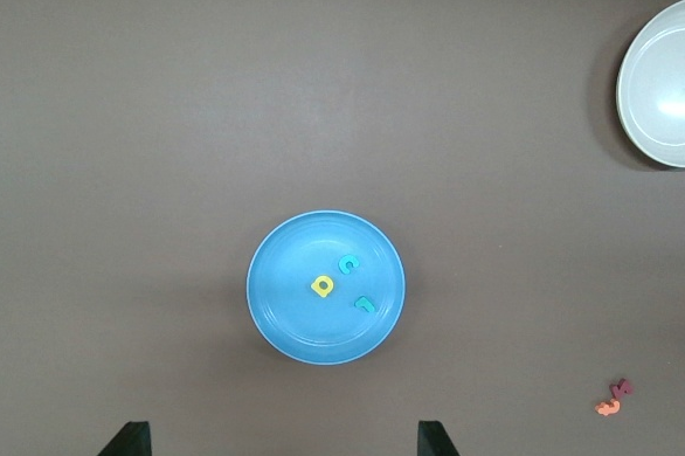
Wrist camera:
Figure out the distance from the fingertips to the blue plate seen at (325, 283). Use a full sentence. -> The distance separating the blue plate from the fingertips is 41.7 cm.
